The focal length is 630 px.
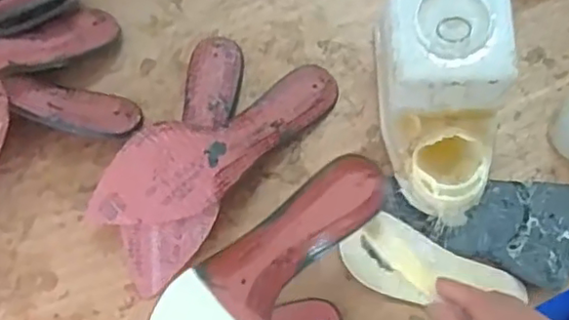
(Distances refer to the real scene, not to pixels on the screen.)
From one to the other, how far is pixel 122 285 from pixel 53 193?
114 millimetres

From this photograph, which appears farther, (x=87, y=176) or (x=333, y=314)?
(x=87, y=176)

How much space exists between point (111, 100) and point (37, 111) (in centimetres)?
6.6

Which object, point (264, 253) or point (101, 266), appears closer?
point (264, 253)

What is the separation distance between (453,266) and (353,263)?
3.69 inches

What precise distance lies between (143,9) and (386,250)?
36.8 cm

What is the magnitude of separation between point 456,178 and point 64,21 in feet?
1.33

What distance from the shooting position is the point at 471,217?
1.903 ft

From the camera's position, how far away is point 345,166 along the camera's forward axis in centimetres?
49.2

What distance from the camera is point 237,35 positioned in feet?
2.17

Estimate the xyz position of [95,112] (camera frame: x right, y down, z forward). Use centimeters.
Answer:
(-17.8, -4.4, 62.7)

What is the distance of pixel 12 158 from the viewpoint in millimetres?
649

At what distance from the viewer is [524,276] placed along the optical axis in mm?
551

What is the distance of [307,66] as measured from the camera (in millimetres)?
633

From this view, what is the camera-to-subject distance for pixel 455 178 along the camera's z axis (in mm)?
569

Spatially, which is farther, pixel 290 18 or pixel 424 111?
pixel 290 18

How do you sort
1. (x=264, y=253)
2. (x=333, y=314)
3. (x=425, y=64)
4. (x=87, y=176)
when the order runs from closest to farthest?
(x=264, y=253)
(x=425, y=64)
(x=333, y=314)
(x=87, y=176)

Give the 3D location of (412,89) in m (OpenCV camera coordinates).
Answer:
(0.104, -0.057, 0.504)

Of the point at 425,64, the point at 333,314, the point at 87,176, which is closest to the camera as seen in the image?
the point at 425,64

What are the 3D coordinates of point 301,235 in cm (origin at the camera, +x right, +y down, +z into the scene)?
(1.2, 5.6, 45.8)

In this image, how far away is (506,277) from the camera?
1.841 ft

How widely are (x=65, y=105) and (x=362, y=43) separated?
0.29 m

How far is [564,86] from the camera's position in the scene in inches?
24.07
